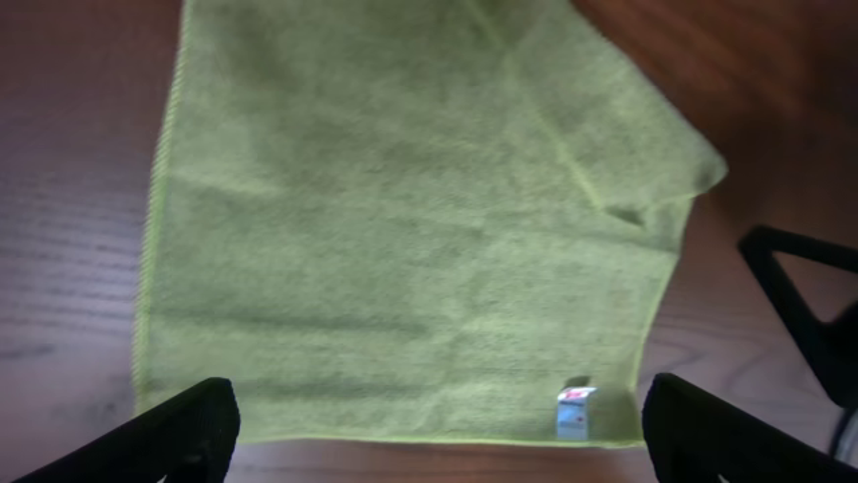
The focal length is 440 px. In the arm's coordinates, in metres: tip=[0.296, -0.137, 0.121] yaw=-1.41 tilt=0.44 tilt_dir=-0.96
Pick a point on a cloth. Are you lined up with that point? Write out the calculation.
Cloth: at (431, 175)
Spot straight below the gripper: (326, 243)
Gap right in the image ≈ 0.054 m
Gap up in the image ≈ 0.032 m
Image right, in the arm's axes = (cos(yaw), sin(yaw)) = (cos(-1.41), sin(-1.41)) = (0.160, -0.987)
Image up, in the arm's axes = (-sin(yaw), cos(yaw)) = (0.987, 0.160)
Move = gap right × image right + gap up × image up = 0.054 × (0.160, -0.987) + 0.032 × (0.987, 0.160) = (0.040, -0.048) m
Target = tip + move = (0.296, -0.137) + (0.040, -0.048) = (0.336, -0.185) m
Length of the move = √(0.040² + (-0.048)²) = 0.062 m
Lined up (within 0.02 m)? 0.062 ≥ 0.02, so no
